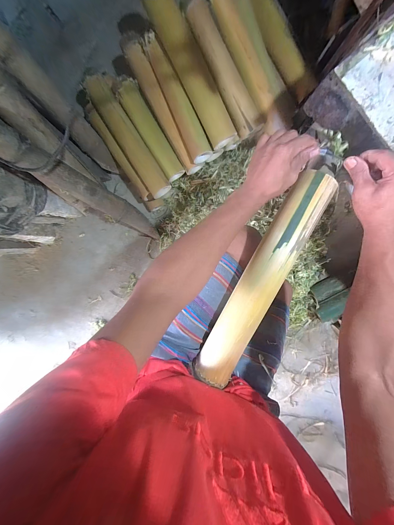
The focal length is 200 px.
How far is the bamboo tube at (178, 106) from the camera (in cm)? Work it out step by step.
Edge pixels: (148, 31), (207, 161)
Physical span ~ 44.0 cm
Span in pixels = sqrt((207 - 148)**2 + (161 - 31)**2) = 143 px
Distance from the camera = focal length * physical span / span in pixels = 200 * 44.0 / 143 = 61.5 cm
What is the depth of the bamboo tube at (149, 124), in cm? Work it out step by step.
Edge pixels: (119, 78), (177, 179)
Physical span ~ 38.6 cm
Span in pixels = sqrt((177 - 119)**2 + (179 - 78)**2) = 116 px
Distance from the camera = focal length * physical span / span in pixels = 200 * 38.6 / 116 = 66.6 cm
